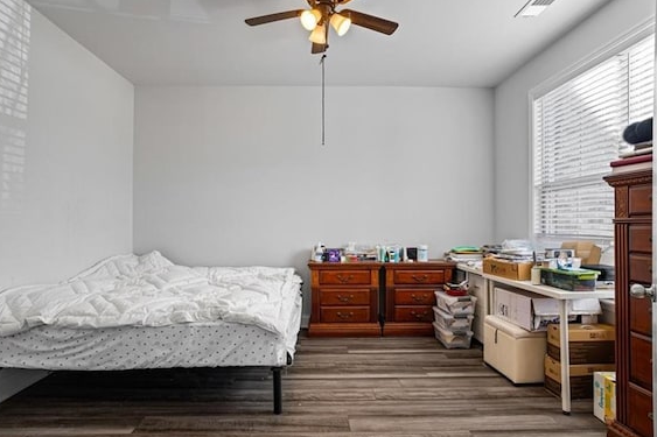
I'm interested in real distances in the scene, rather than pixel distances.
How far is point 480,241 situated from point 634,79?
2.27 m

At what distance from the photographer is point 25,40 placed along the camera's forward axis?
282 centimetres

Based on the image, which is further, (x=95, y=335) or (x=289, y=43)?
(x=289, y=43)

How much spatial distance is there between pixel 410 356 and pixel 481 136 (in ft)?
8.60

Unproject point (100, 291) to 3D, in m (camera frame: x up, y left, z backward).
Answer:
(-0.54, 1.67, -2.97)

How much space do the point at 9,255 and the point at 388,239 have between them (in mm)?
3384

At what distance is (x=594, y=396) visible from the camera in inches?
93.4

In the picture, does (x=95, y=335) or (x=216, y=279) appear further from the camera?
(x=216, y=279)

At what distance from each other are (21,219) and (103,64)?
1.81 metres

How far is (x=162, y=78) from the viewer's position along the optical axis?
169 inches

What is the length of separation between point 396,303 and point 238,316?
7.25 feet

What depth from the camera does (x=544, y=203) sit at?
3.79 metres

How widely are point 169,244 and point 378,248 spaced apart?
2.28m

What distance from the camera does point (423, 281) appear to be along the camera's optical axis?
4.15 meters

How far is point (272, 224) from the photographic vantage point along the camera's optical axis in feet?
14.9

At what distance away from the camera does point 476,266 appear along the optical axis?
3846 millimetres

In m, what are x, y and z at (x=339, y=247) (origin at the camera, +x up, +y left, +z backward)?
(-0.33, -0.12, -4.57)

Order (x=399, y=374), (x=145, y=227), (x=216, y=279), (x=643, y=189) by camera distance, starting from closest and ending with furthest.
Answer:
(x=643, y=189) → (x=399, y=374) → (x=216, y=279) → (x=145, y=227)

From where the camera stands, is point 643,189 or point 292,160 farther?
point 292,160

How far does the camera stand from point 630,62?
2.75 m

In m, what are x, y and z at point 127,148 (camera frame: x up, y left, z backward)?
(0.75, 2.16, -4.37)

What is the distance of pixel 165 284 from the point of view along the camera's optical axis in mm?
3303

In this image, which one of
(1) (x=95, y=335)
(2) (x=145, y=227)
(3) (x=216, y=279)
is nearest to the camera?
(1) (x=95, y=335)
